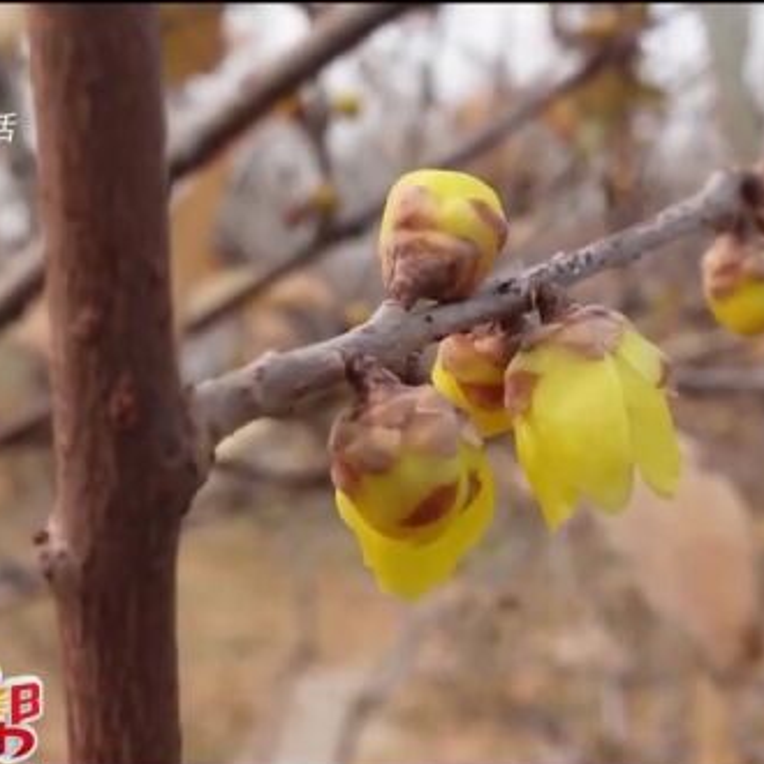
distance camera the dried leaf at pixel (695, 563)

37.4 centimetres.

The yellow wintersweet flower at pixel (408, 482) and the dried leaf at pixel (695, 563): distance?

15.4 centimetres.

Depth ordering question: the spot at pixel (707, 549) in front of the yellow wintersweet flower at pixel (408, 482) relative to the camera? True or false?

False.

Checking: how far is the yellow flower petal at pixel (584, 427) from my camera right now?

23.5 centimetres.

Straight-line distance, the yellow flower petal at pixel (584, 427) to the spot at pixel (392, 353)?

2.2 centimetres.

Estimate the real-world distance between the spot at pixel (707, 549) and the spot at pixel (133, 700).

14.6 centimetres.

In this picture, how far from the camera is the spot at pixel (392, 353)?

23.2 centimetres.

